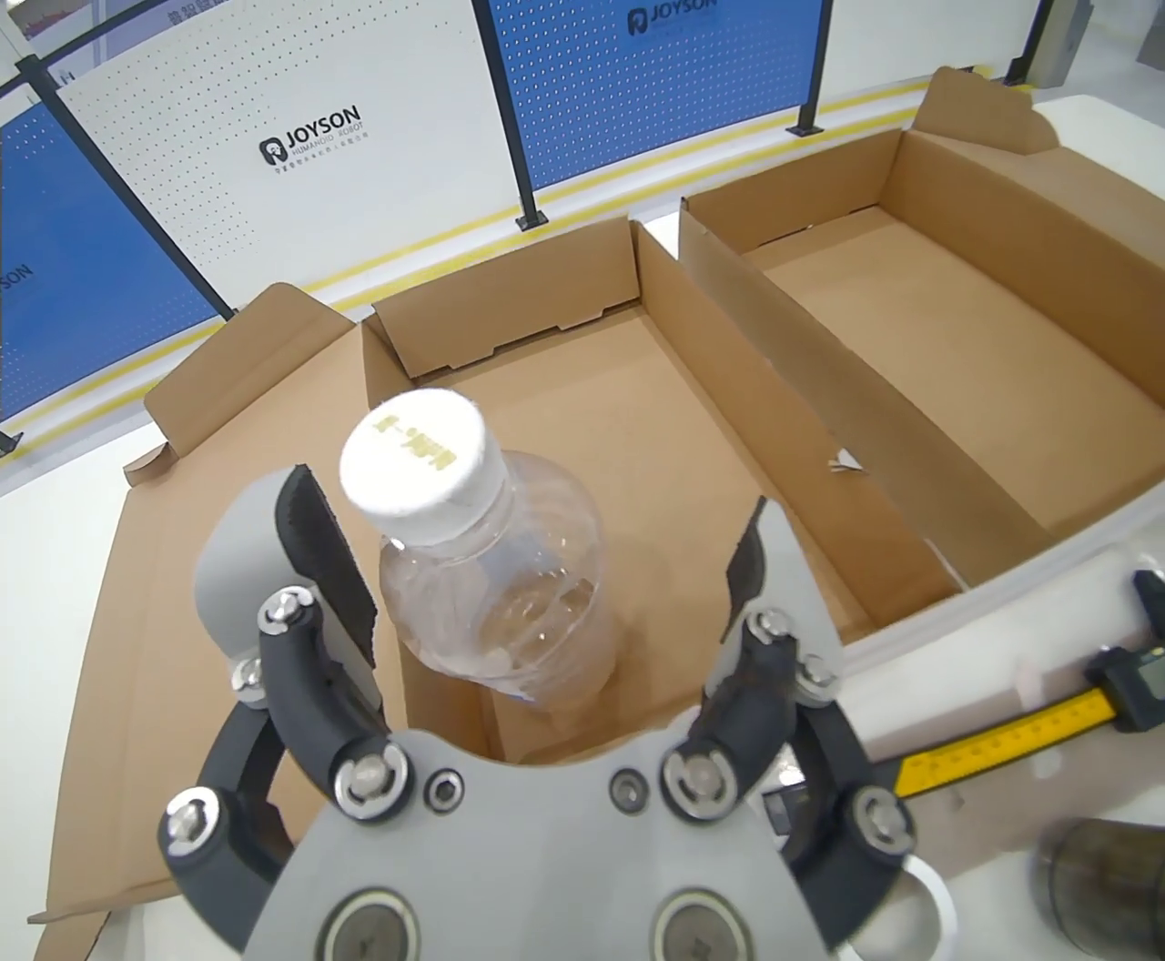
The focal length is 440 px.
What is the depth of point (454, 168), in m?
1.856
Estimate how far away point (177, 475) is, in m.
0.347
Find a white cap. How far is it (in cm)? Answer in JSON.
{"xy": [422, 466], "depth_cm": 7.9}
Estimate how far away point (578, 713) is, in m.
0.217
